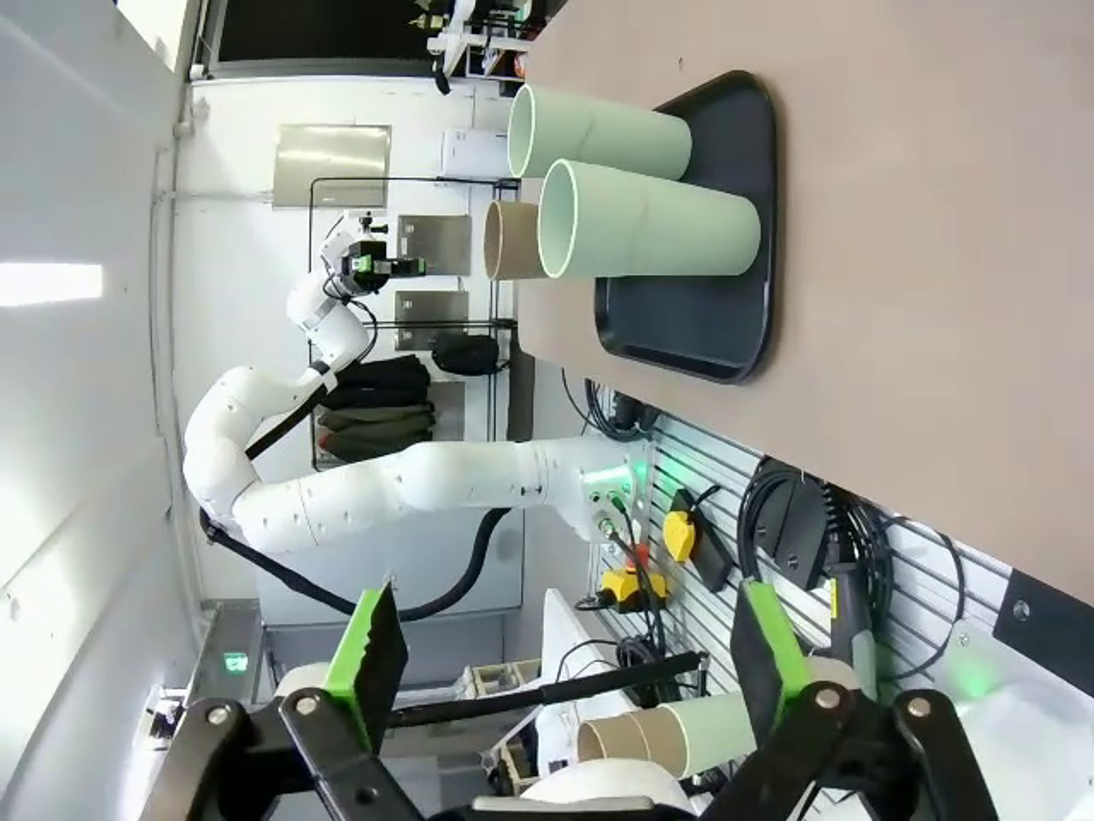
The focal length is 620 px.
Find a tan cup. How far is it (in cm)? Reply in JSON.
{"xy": [510, 243], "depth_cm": 59.8}
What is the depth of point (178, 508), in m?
3.965
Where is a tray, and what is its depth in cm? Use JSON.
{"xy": [701, 325], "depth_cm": 54.7}
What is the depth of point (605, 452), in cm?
100.2
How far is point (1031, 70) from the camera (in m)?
0.207
